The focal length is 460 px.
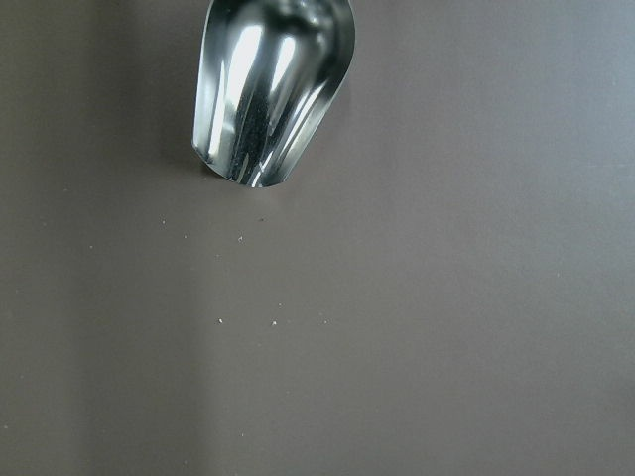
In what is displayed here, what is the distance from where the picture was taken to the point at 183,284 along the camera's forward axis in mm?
335

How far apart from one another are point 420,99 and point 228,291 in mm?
201

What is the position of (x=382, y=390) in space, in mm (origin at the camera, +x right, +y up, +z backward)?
(48, -117, -349)

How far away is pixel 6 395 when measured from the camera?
12.95 inches

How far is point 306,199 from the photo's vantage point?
0.339m

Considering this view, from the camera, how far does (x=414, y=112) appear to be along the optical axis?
13.46 inches

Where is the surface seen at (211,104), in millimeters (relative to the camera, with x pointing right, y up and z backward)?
(-71, 87, -304)

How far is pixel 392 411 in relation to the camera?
35.0 centimetres

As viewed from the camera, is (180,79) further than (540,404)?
No

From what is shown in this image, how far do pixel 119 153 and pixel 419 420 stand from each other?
29.8 cm

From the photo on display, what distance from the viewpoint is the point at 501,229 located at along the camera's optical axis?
13.78 inches

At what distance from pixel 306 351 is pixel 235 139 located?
0.534 ft

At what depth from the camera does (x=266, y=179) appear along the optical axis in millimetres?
320

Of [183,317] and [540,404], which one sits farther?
[540,404]

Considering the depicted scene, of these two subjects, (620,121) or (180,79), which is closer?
(180,79)

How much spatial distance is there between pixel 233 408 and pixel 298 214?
0.152 metres

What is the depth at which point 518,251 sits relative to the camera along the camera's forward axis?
352 millimetres

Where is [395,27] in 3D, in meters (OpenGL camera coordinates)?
(0.056, 0.154, -0.338)

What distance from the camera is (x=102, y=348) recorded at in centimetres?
33.3

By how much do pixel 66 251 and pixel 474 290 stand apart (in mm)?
302

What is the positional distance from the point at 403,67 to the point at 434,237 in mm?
128
